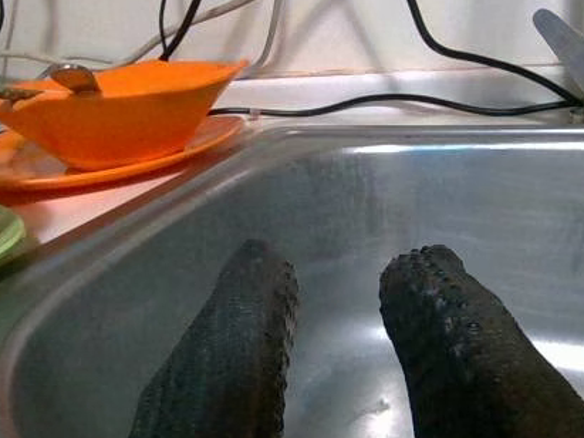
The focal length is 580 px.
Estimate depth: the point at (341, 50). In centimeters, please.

It's about 53.0 centimeters away.

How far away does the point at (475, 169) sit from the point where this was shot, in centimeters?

The camera is 40.5 centimeters from the point at (475, 169).

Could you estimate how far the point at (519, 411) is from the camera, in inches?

2.4 inches from the camera.

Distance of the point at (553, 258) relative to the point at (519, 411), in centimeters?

Roughly 37.8 centimeters.

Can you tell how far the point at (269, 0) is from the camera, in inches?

Estimated at 21.0 inches.

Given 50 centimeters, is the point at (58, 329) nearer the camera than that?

yep

